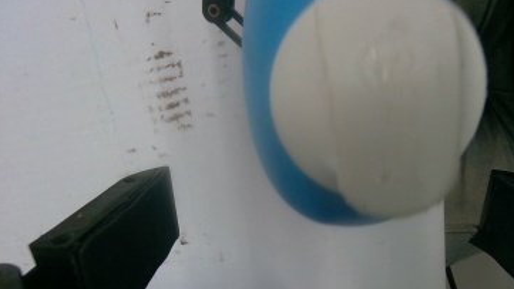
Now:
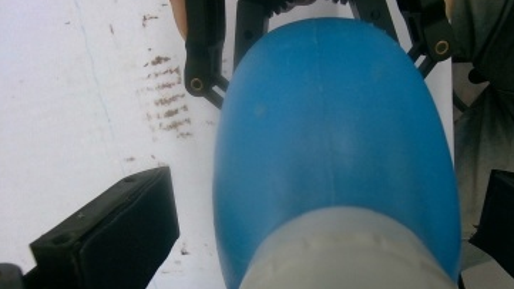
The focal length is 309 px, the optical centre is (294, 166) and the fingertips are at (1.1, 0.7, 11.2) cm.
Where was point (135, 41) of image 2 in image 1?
[139, 36]
